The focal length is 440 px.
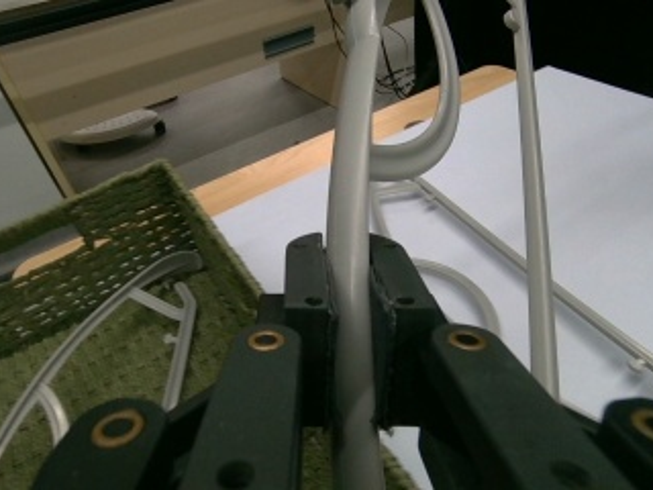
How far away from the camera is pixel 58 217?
0.327m

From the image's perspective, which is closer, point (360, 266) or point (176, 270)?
point (360, 266)

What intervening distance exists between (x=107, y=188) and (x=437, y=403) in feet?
1.095

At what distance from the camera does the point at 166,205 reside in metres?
0.377

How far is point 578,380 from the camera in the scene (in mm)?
326

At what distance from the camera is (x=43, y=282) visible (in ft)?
1.139

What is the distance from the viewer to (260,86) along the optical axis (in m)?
2.171

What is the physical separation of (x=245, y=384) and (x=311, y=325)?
1.9 centimetres

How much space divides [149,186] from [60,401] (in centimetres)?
17.8

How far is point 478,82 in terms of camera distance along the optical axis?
28.23 inches

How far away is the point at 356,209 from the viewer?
0.097 m

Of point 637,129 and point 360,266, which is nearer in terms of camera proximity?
point 360,266

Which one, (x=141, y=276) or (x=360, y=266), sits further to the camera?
(x=141, y=276)

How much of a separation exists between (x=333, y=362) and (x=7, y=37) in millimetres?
1075

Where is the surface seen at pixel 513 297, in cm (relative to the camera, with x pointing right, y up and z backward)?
(15.7, -4.4, -38.4)

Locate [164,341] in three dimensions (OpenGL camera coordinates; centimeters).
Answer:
(-13.0, -7.7, -34.5)

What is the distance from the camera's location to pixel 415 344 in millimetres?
79
